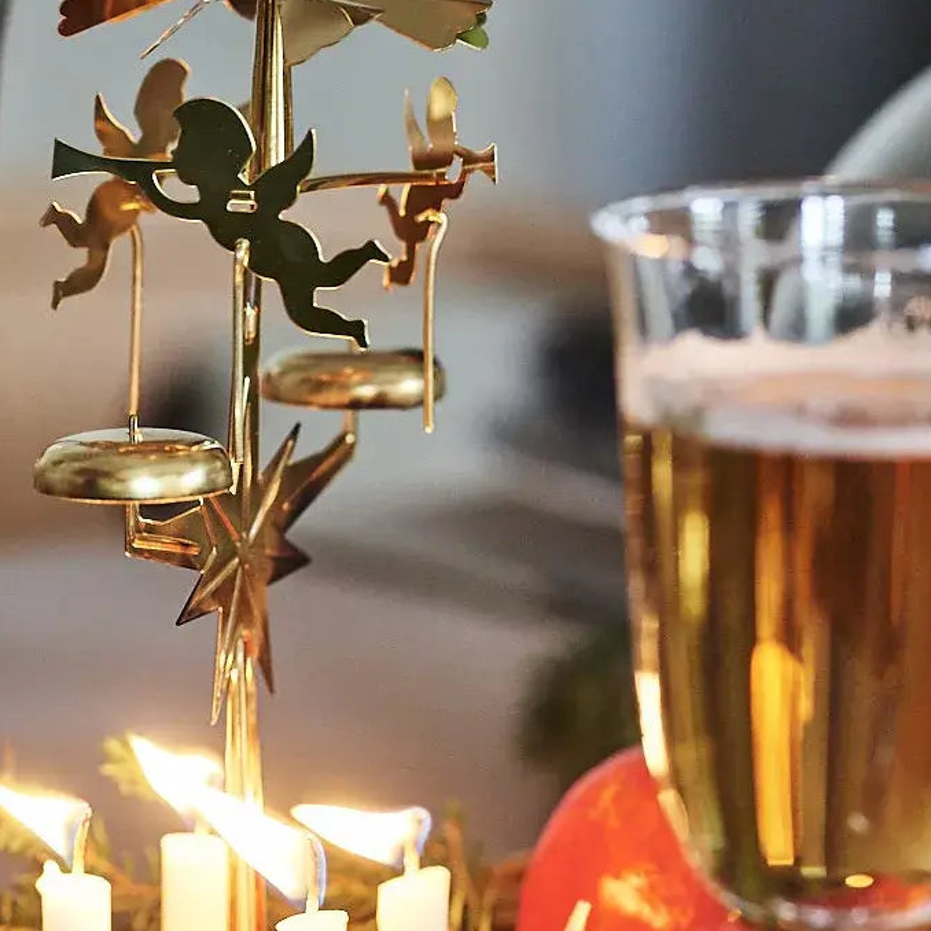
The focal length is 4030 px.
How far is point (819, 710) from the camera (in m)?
0.604
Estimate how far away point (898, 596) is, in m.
0.599
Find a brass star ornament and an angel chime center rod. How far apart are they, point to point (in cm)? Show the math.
Brass star ornament: pixel (245, 549), depth ≈ 70.3 cm
Angel chime center rod: pixel (240, 676), depth ≈ 70.6 cm
Difference across the image ≈ 2.2 cm
Depth difference = 70.6 − 70.3 = 0.3 cm
Total distance = √(difference across the image² + depth difference²) = √(2.2² + 0.3²) = 2.2 cm
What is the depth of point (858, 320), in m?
0.598
